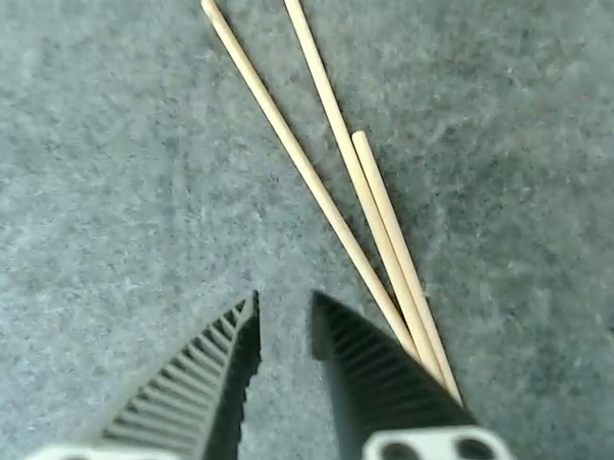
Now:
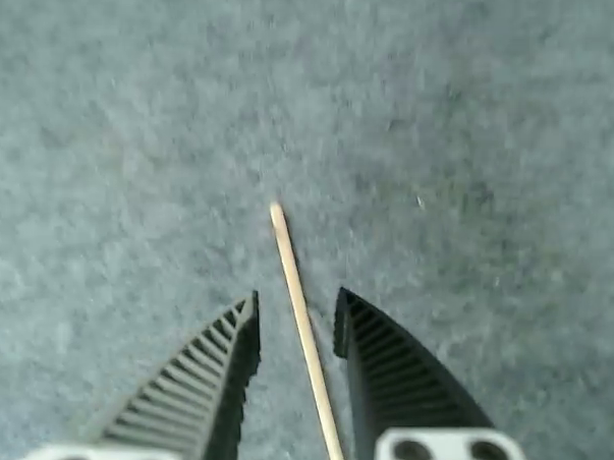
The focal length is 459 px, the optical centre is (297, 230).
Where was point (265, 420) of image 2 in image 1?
[238, 179]
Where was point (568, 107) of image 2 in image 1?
out of view
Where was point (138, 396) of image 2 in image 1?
on the gripper
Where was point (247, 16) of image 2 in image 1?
out of view
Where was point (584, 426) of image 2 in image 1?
[564, 226]
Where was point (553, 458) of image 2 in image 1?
[525, 252]
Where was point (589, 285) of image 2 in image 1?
[604, 87]
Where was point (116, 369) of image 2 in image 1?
[82, 104]
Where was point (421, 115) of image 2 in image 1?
out of view
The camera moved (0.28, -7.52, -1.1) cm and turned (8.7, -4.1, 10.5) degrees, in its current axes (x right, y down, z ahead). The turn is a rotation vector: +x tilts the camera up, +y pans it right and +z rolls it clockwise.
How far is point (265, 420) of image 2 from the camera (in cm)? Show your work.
Same point in image 1: (238, 179)
Lens distortion: small
Without the rotation = (238, 179) rotated by (-8.7, 4.1, -10.5) degrees = (269, 257)
Parallax in y = 257 − 420 = -163 px
Pixels from centre = 257 − 230 = 27 px
Depth = (focal length × move down − pixels from centre × move ahead) ÷ parallax = (459 × (-7.52) − 27 × (-1.1)) ÷ (-163) = (-3451.68 − (-29.7)) ÷ (-163) = -3421.98 ÷ (-163) = 21.0 cm
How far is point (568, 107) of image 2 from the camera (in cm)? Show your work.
Same point in image 1: out of view, so can't triangulate
Depth by eye ≈ 20.6 cm
